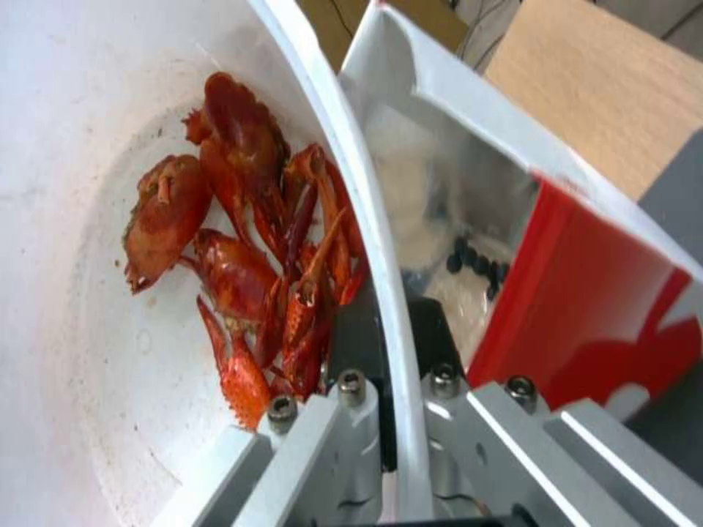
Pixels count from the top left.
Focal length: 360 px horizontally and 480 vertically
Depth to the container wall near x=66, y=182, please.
~18.9 cm.

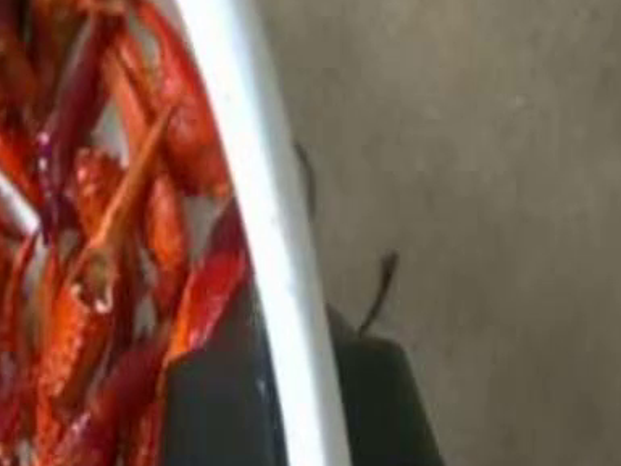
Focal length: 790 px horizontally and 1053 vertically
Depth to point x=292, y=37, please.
~118.7 cm.

